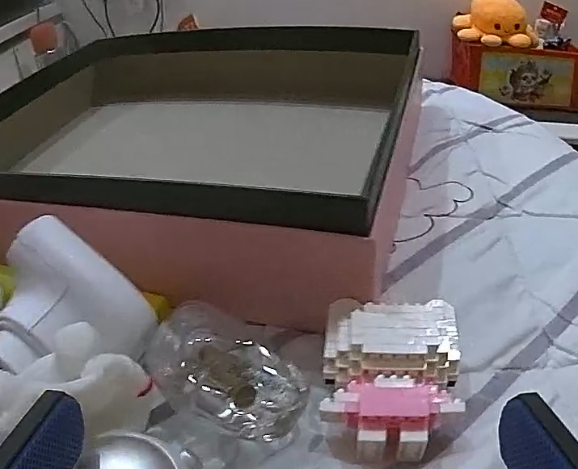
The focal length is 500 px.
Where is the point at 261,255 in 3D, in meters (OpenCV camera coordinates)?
(-0.009, 0.007, 0.172)

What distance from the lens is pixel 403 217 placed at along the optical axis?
239mm

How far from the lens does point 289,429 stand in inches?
5.89

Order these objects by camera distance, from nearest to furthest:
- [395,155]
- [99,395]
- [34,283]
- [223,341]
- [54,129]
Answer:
[99,395], [34,283], [223,341], [395,155], [54,129]

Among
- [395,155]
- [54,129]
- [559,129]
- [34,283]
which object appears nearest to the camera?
[34,283]

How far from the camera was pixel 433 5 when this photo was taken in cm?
120.5

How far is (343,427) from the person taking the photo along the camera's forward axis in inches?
5.81

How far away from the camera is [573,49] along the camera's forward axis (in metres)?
1.074

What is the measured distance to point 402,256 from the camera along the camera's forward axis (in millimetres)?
215

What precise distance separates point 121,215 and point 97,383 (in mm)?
78

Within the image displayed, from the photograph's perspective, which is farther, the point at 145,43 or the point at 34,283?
the point at 145,43

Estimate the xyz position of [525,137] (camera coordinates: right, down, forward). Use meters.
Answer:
(0.158, -0.066, 0.303)

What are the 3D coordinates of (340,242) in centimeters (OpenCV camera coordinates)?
(1.6, 0.3, 15.9)

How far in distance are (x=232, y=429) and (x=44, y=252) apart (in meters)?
0.083

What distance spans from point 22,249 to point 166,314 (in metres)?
0.068

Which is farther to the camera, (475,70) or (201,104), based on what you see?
(475,70)

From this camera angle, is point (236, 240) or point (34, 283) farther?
point (236, 240)

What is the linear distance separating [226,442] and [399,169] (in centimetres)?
14.4

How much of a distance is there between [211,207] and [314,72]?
0.225 metres

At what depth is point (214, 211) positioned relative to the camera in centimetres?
16.8

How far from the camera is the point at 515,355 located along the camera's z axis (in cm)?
16.3

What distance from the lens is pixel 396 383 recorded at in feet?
0.458

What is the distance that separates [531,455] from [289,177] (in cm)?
21.1
